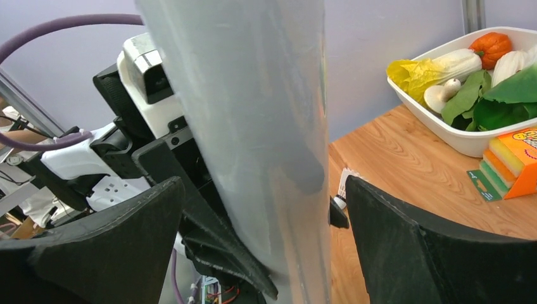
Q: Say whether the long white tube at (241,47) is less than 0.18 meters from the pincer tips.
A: Yes.
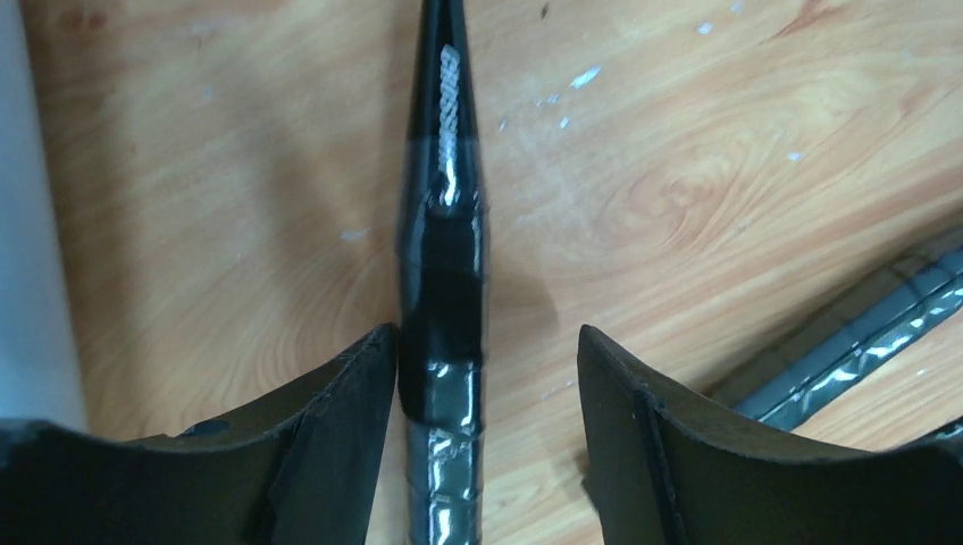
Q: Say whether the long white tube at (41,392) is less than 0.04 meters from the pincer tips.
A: No.
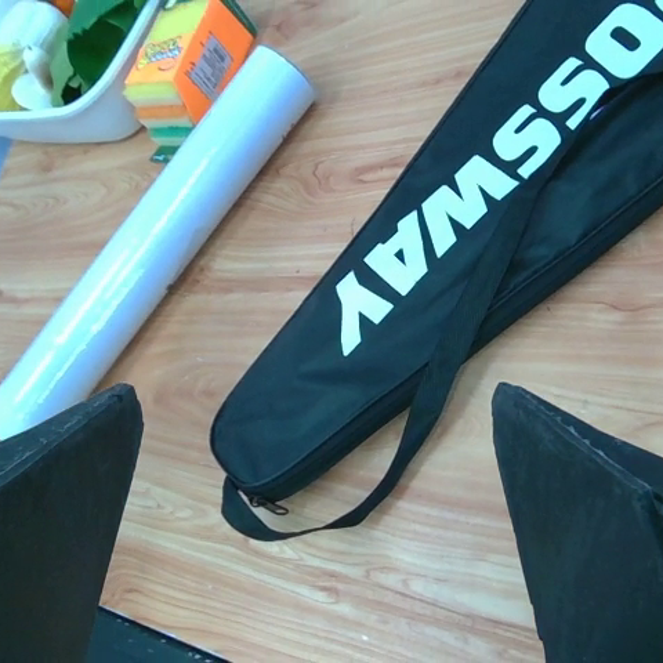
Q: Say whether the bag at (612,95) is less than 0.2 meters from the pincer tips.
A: No.
